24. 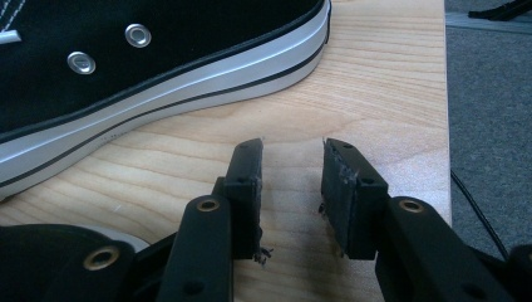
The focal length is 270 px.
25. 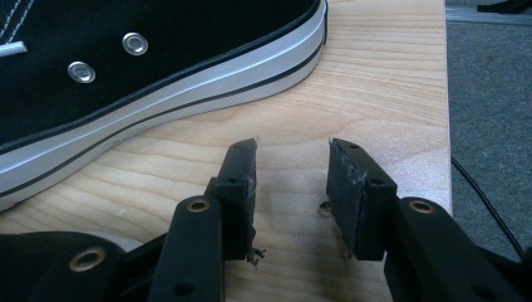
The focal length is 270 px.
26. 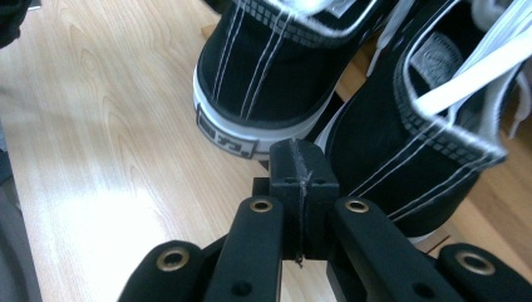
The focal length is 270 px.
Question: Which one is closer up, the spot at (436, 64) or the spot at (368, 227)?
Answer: spot at (368, 227)

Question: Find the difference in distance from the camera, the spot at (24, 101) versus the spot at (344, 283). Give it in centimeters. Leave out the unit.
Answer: 29.7

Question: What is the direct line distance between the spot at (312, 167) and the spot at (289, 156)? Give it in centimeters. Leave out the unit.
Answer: 1.6

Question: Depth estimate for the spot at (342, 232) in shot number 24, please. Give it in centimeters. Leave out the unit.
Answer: 7.9

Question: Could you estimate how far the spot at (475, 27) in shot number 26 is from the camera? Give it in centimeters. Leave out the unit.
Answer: 14.1

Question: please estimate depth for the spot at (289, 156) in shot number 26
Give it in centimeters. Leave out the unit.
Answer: 10.7

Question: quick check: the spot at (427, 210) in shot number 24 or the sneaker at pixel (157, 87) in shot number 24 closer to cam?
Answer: spot at (427, 210) in shot number 24

